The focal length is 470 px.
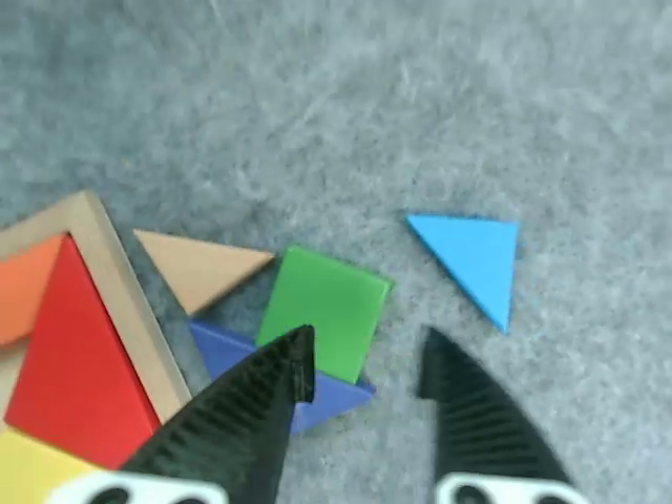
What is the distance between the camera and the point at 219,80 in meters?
0.159

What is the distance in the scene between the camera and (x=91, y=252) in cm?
15.7

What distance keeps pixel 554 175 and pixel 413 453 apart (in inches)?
4.06

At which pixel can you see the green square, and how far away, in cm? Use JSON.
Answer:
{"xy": [322, 311], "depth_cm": 15.1}

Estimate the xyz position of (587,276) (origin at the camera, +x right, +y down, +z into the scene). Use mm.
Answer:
(77, 8, 153)

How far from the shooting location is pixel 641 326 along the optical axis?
15.3 cm

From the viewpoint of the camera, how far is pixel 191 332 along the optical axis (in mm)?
165

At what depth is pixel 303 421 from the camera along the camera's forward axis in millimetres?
153

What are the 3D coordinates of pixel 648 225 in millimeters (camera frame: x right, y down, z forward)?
(95, -9, 151)

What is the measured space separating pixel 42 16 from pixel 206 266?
10.6cm

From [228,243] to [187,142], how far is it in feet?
0.121

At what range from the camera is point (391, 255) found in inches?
6.22

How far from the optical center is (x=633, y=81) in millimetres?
148

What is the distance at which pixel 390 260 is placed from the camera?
15.8cm

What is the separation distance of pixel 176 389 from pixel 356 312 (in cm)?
6.7
